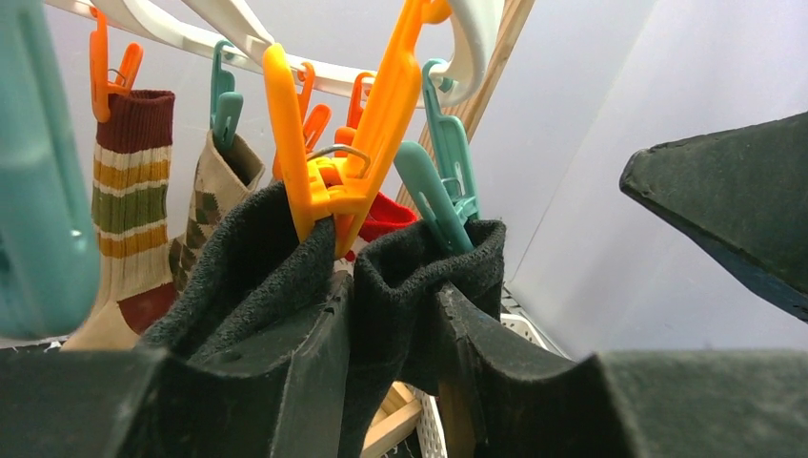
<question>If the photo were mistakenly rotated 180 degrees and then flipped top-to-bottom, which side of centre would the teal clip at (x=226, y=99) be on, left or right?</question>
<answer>right</answer>
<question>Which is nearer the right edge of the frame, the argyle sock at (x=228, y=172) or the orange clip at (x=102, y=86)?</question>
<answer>the argyle sock</answer>
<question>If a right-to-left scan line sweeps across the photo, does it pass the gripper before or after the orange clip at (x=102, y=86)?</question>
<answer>before</answer>
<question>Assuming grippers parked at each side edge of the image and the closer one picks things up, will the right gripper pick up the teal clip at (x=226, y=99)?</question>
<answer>no</answer>
